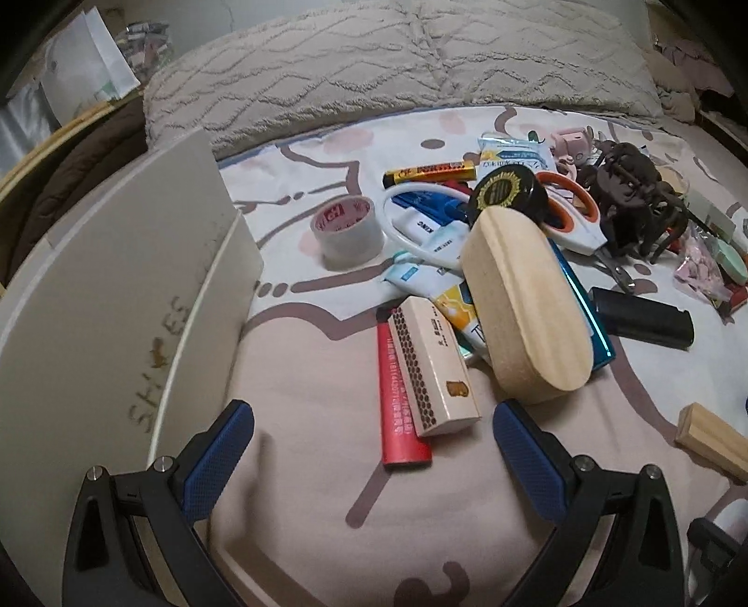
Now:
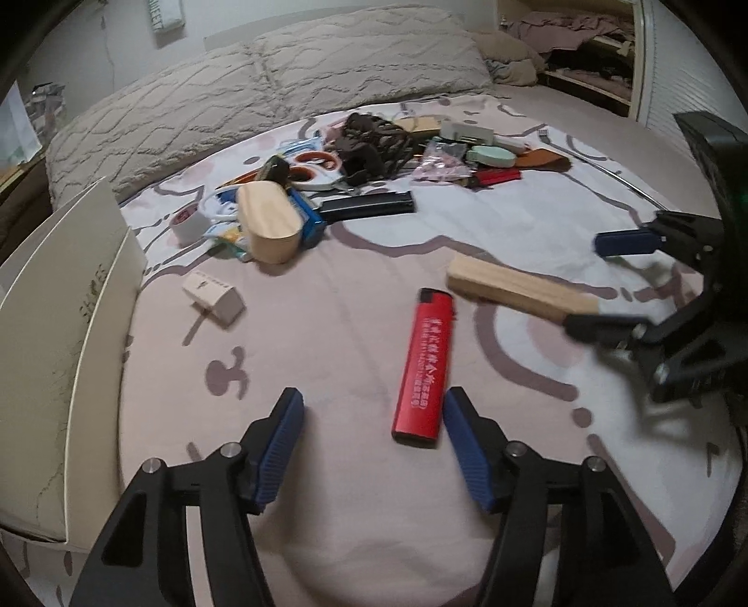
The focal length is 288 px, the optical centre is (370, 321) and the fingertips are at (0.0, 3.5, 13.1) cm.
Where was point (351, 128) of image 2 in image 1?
[622, 166]
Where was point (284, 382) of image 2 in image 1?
out of view
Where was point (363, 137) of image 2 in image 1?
[642, 192]
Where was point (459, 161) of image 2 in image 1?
[717, 267]
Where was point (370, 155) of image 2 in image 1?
[646, 222]
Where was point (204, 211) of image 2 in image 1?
[382, 223]
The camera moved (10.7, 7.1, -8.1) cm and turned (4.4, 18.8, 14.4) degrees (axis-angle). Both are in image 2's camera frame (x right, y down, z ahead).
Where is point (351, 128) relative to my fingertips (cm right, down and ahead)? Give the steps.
Match in image 1: (622, 166)
Lens distortion: too large to triangulate
Estimated depth ≈ 23.9 cm
Right of the camera ≈ -1.9 cm
Down from the camera ≈ -19.2 cm
Offset = (right, down, depth) - fingertips = (-1.9, -19.2, 23.9) - (0.0, 3.5, 13.1) = (-1.9, -22.7, 10.8) cm
Between the fingers? no
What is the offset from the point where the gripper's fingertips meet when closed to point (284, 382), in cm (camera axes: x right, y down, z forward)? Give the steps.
Match in image 1: out of view, so can't triangulate
Estimated depth ≈ 13.6 cm
Right of the camera ≈ -4.3 cm
Down from the camera ≈ 3.0 cm
Offset = (right, down, depth) - fingertips = (-4.3, 3.0, 13.6) - (0.0, 3.5, 13.1) = (-4.3, -0.5, 0.5) cm
Between the fingers? maybe
